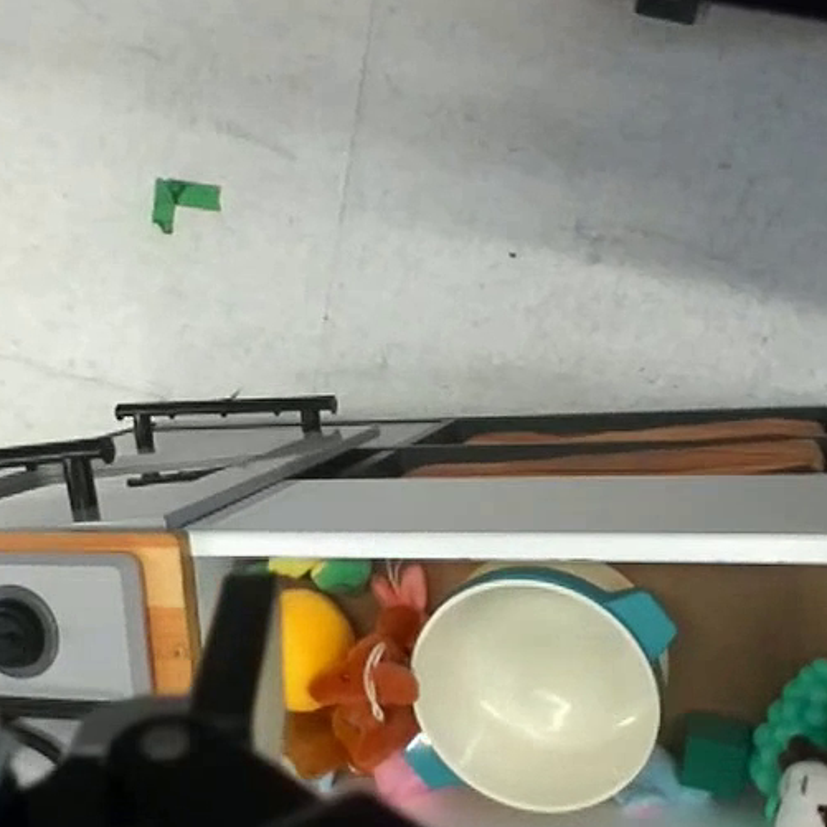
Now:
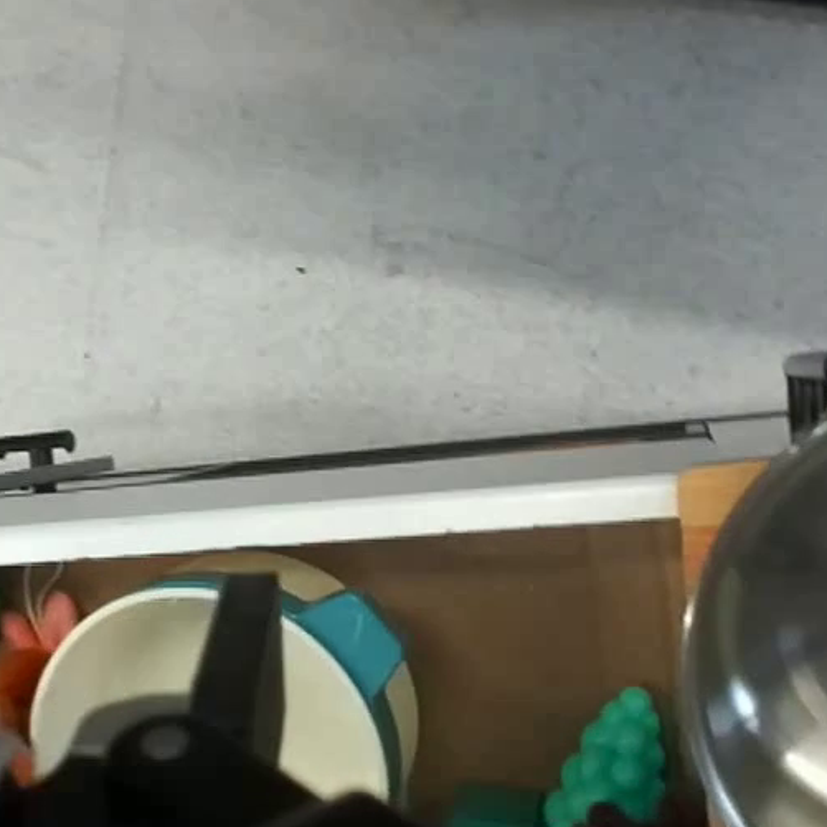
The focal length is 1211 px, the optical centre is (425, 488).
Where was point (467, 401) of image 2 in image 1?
[649, 373]
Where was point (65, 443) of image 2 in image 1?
[330, 405]
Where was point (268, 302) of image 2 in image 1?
[481, 281]
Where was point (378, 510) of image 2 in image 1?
[669, 541]
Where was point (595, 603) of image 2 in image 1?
[798, 595]
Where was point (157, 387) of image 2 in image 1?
[382, 347]
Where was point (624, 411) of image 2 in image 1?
[785, 388]
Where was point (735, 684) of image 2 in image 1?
out of view
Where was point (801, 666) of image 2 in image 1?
out of view
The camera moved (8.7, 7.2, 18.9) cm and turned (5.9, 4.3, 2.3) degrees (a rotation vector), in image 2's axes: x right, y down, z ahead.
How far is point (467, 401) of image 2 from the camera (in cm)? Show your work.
Match in image 1: (649, 373)
Lens distortion: small
With the camera's turn undone = (649, 373) rotated by (-5.9, -4.3, -2.3) degrees = (553, 492)
Parallax in y = 492 - 401 = 91 px
Pixels from centre = 492 - 488 = 4 px
Depth = (focal length × move down - pixels from centre × move ahead) / parallax = (1211 × 7.2 - 4 × 18.9) / 91 = (8719.2 - 75.6) / 91 = 8643.6 / 91 = 95.0 cm
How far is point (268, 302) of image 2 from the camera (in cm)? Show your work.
Match in image 1: (481, 281)
Lens distortion: small
With the camera's turn undone = (481, 281) rotated by (-5.9, -4.3, -2.3) degrees = (384, 407)
Parallax in x = 384 - 268 = 116 px
Pixels from centre = 384 - 425 = -41 px
Depth = (focal length × move right - pixels from centre × move ahead) / parallax = (1211 × 8.7 - (-41) × 18.9) / 116 = (10535.7 - (-774.9)) / 116 = 11310.6 / 116 = 97.5 cm
